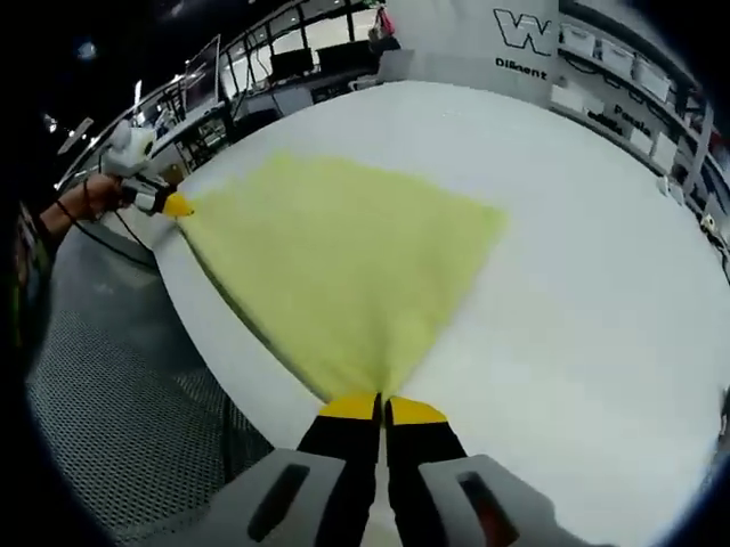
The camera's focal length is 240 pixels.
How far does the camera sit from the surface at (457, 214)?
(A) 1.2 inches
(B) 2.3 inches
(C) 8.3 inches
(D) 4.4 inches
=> (C)
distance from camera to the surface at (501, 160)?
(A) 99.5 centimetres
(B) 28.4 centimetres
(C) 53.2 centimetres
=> (B)
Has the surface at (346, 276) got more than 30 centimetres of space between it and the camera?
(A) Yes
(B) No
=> (B)
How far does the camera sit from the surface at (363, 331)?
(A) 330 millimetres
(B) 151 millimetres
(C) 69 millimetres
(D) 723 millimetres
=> (B)
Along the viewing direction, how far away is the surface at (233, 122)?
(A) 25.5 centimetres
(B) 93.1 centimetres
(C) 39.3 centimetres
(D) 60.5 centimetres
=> (D)
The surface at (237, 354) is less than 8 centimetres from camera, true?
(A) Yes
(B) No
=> (B)
